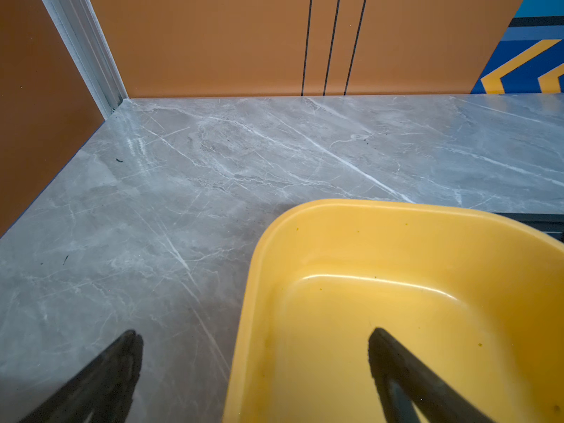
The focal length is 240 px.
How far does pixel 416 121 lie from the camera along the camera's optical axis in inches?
13.23

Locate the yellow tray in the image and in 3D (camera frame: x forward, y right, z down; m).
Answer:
(382, 216), at (0.147, 0.058, 0.002)

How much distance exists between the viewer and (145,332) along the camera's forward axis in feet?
0.508

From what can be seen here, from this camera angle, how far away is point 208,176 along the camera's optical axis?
25.6 centimetres

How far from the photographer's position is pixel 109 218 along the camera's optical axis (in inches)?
8.39

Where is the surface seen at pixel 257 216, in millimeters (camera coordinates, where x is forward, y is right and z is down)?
(223, -25, 4)

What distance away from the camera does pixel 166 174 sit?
25.6 cm

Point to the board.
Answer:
[547,219]

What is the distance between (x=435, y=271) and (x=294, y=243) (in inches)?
3.80

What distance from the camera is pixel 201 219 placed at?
0.218 m

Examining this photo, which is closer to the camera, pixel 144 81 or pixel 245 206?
pixel 245 206

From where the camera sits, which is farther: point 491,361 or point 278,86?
point 278,86

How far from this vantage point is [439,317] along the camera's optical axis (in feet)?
0.557

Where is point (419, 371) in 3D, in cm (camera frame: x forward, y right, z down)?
(7.6, 4.0, 4.4)

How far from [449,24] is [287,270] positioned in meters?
0.419

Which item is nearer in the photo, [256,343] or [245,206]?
[256,343]

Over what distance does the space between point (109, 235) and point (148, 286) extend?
69 mm

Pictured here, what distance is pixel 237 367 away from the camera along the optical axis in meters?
0.090

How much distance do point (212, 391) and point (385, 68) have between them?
45.7 cm
